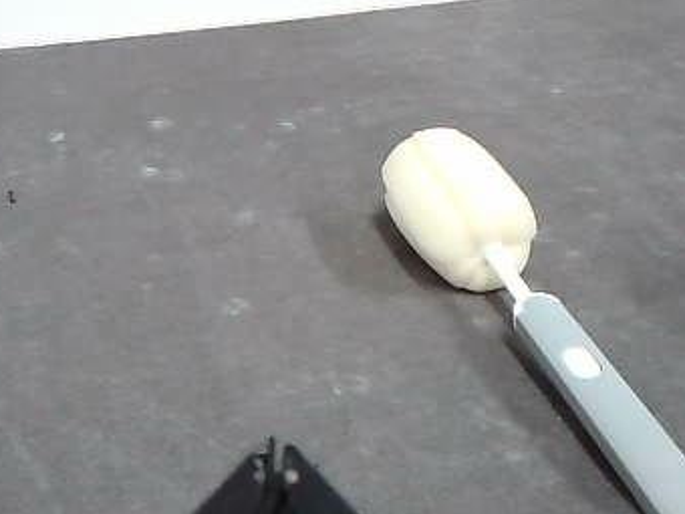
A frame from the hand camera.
brush pixel: 621,440
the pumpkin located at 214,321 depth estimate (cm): Pumpkin not found.
